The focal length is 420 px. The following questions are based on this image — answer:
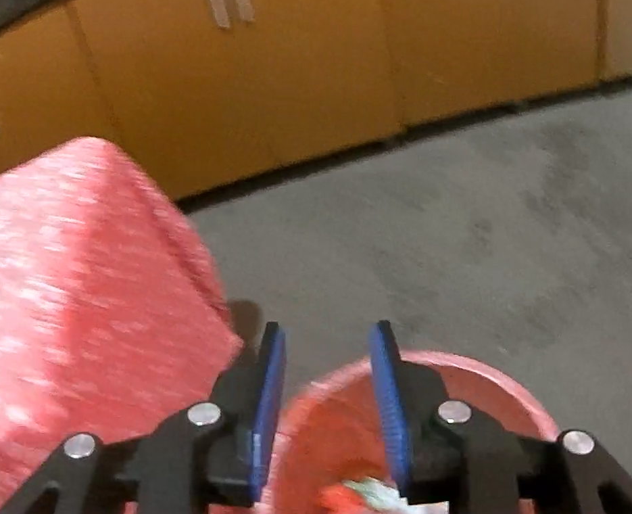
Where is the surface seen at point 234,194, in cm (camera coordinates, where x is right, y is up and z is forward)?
(-24.3, 18.4, 120.8)

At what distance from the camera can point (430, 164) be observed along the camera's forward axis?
110.2 centimetres

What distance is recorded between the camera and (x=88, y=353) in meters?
0.258

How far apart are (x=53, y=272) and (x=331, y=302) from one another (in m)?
0.626

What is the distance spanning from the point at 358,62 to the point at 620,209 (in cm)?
76.8

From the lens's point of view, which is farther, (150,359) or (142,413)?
(150,359)

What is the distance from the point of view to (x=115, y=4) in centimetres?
75.7

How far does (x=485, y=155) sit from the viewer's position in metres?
1.071

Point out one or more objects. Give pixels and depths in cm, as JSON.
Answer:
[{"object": "grey floor", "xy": [601, 251], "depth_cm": 74.3}, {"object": "red bin", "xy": [473, 381], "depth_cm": 37.5}]

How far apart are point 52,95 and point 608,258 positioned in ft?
4.495

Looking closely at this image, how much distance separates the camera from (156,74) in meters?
0.895

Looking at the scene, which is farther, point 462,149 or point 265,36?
point 462,149

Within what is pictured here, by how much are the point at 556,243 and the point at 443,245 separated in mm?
258

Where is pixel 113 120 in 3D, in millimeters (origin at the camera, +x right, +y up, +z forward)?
(-525, 344, 941)

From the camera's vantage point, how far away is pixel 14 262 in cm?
27.2

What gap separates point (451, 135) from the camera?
1.183m

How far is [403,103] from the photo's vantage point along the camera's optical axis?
108.9cm

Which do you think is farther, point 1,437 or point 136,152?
point 136,152
